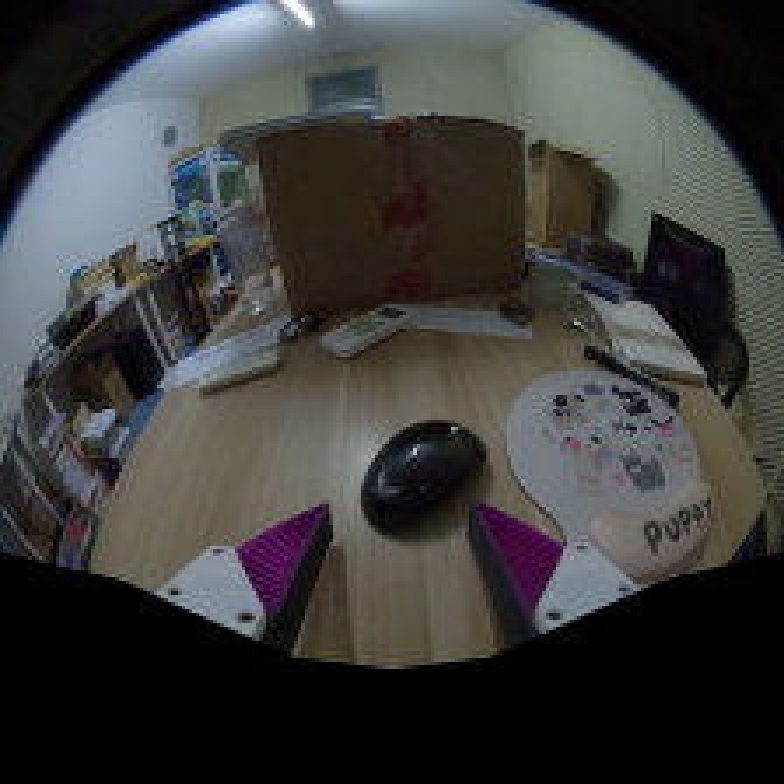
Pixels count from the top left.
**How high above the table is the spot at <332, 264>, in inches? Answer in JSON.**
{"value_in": 3.4}

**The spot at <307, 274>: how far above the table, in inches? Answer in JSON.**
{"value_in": 3.2}

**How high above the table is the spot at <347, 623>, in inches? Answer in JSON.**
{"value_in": 0.0}

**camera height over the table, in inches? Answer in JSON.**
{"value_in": 7.8}

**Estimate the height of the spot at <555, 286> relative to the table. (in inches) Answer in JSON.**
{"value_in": 1.4}

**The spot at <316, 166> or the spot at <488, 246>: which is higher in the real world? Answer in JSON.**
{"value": "spot at <316, 166>"}

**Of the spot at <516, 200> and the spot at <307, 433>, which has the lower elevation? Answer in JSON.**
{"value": "spot at <307, 433>"}

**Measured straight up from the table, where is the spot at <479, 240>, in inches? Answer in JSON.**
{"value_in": 3.9}

